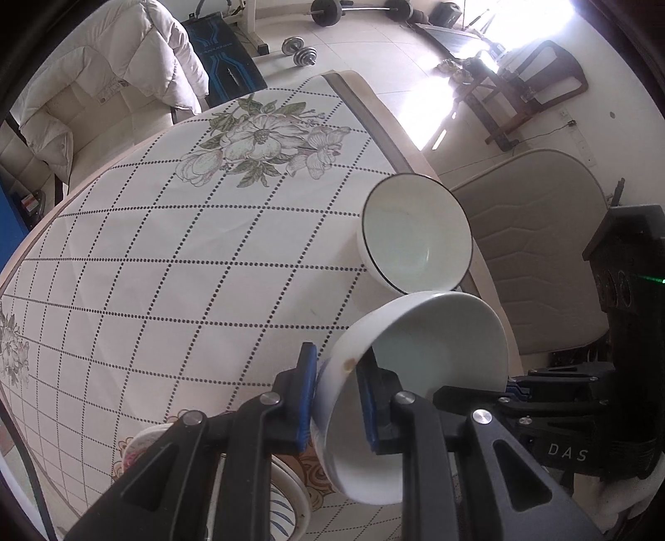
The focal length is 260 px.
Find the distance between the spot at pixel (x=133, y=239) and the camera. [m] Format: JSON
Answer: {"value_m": 0.189}
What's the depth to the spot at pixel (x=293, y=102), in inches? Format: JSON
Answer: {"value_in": 9.2}
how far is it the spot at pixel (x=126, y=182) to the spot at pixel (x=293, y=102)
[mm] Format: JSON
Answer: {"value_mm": 205}
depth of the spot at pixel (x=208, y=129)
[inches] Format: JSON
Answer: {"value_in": 8.3}
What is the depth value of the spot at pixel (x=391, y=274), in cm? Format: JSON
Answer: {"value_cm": 24.0}
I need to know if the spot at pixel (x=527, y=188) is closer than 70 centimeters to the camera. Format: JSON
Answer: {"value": true}
